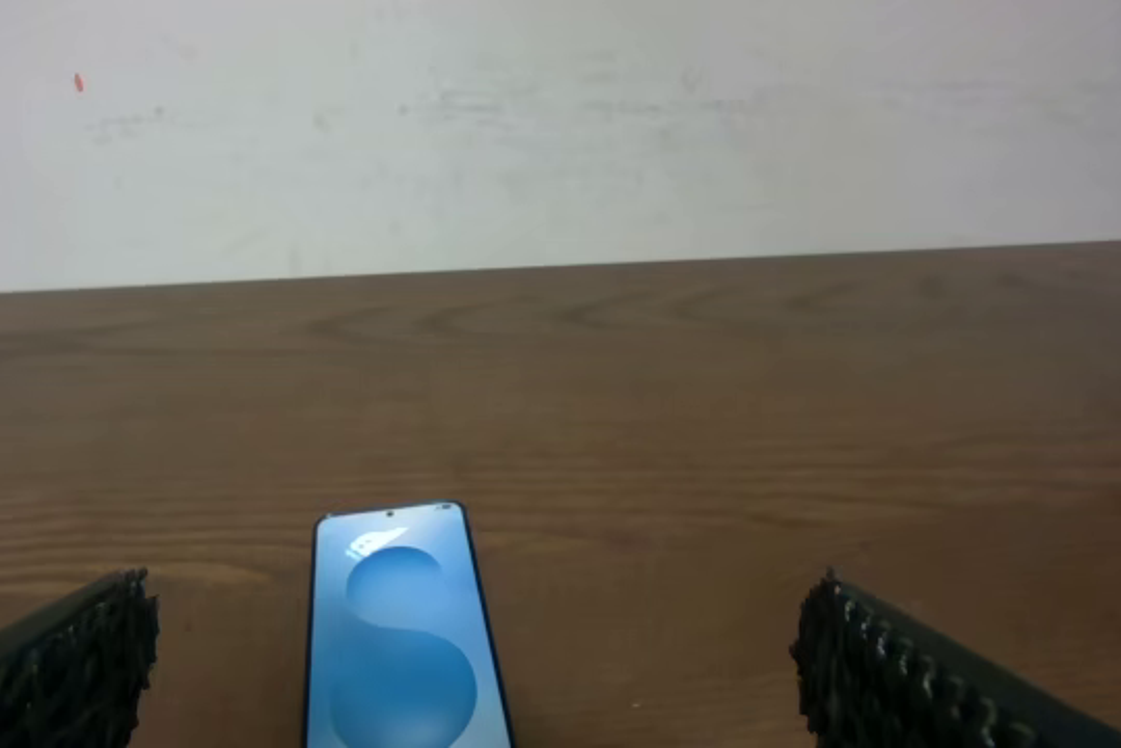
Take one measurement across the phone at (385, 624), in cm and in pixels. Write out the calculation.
True span ≈ 7.3 cm
Edge pixels: (310, 624), (486, 624)
Span in pixels = 486 - 310 = 176 px
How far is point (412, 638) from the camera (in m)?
0.273
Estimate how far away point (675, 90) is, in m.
0.554
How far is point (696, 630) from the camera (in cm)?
28.7
